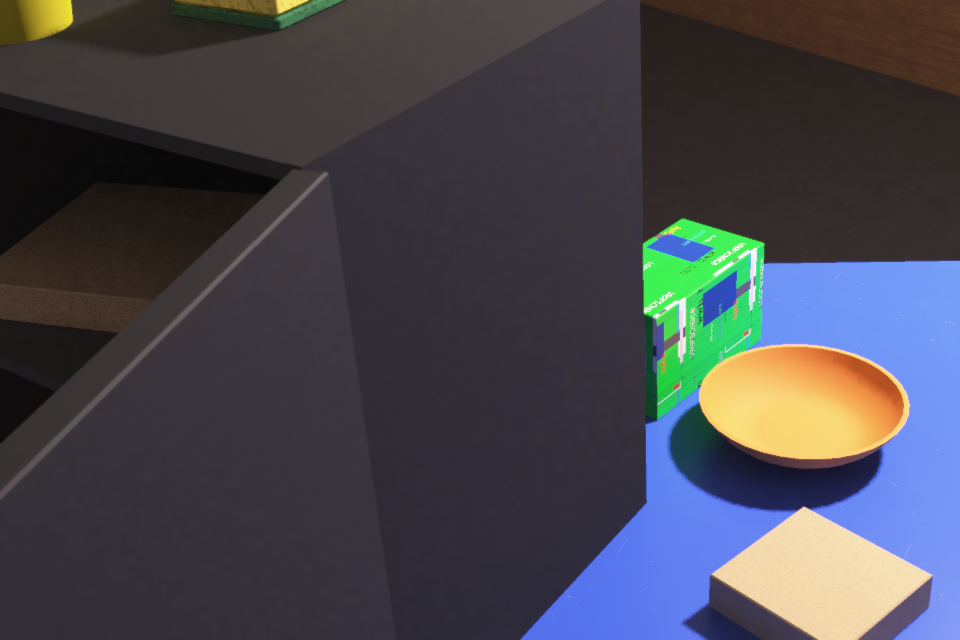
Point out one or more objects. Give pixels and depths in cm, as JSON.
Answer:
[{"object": "bowl", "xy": [803, 405], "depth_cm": 83.1}]

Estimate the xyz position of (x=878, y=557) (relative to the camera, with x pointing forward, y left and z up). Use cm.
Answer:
(67.9, -20.4, -12.2)

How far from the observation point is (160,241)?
70.5 centimetres

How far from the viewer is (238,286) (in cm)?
40.2

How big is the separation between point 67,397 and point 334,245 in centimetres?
14.2

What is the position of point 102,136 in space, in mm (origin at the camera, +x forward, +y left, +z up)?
(796, 226, 110)

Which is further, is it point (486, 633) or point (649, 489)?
point (649, 489)

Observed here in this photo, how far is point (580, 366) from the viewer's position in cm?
65.9

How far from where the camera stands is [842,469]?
0.78 metres

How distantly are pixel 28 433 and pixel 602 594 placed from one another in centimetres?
43.1

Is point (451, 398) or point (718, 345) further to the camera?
point (718, 345)

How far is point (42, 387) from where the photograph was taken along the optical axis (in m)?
0.81

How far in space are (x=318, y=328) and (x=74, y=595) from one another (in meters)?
0.15

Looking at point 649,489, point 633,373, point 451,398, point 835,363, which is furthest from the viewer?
point 835,363

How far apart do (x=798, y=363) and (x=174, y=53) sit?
45.5 cm

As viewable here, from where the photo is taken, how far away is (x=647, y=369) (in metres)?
0.82

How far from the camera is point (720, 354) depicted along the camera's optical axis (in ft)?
2.86

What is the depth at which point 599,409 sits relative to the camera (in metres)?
0.69
